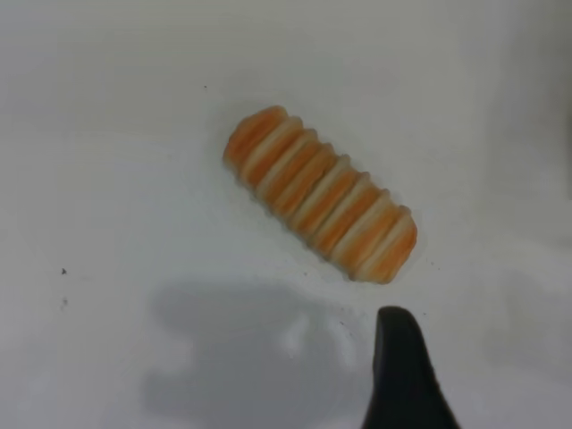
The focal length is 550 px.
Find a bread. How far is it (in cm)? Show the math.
Location: (346, 218)
Opposite edges: (239, 124), (402, 264)
Span in the image = √((402 - 239)² + (264 - 124)²) = 215 px
Physical span ≈ 13.1 cm
Distance from the camera = focal length · physical span / span in the image = 550 · 13.1 / 215 = 33.5 cm
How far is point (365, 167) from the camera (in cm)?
38.2
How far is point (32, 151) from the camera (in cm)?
36.1
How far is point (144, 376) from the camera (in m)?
0.334
